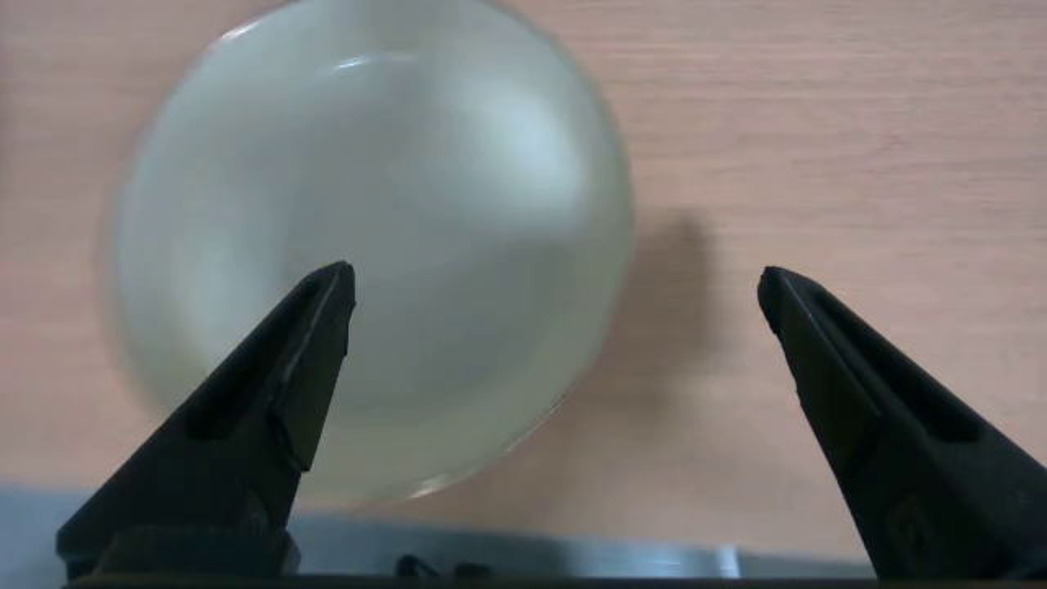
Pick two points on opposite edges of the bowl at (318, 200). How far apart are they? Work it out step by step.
Physical size ≈ 16.2 cm
Edge pixels: (162, 109), (591, 360)
Size in pixels = √((591 - 162)² + (360 - 109)²) = 497 px
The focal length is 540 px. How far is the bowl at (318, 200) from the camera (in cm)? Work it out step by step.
Depth = focal length · physical size / size in pixels = 540 · 16.2 / 497 = 17.6 cm
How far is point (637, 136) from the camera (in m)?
0.195
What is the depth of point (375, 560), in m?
0.161
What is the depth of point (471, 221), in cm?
18.5
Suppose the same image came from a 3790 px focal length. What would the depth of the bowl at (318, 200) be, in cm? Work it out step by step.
Depth = focal length · physical size / size in pixels = 3790 · 16.2 / 497 = 123.5 cm
